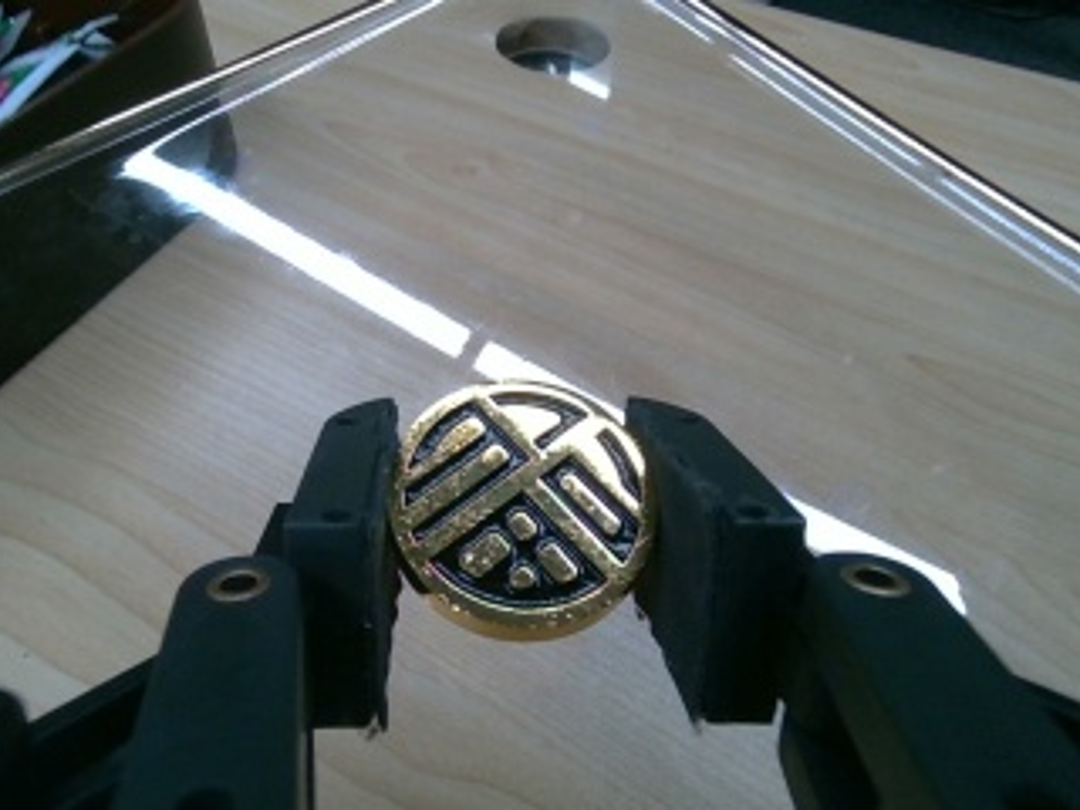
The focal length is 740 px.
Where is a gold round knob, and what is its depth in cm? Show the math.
Position in the image: (521, 514)
Endpoints: (501, 386), (538, 640)
Apparent size = √((538 − 501)² + (640 − 386)²) = 257 px
Actual size ≈ 3.2 cm
Distance from the camera = focal length × actual size ÷ apparent size = 740 × 3.2 ÷ 257 = 9.2 cm
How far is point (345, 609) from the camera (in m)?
0.073
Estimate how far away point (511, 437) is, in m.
0.094
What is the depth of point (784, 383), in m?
0.211
